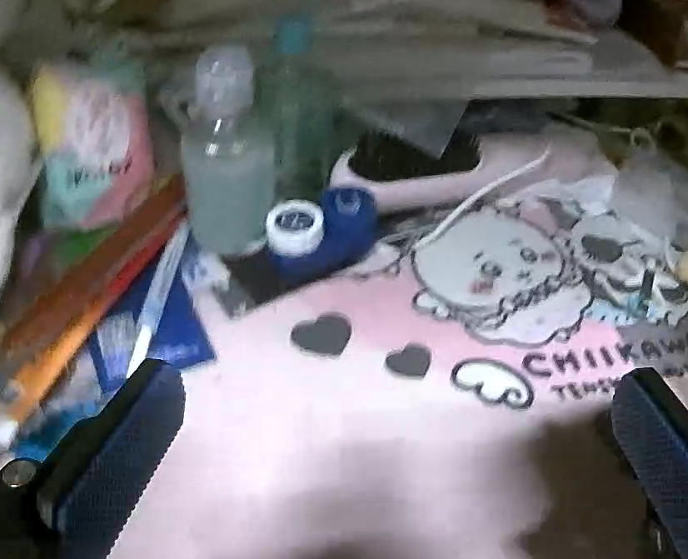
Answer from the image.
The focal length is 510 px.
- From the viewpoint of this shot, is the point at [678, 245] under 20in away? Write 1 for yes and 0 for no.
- 1
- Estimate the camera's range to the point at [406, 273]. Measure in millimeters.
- 279mm
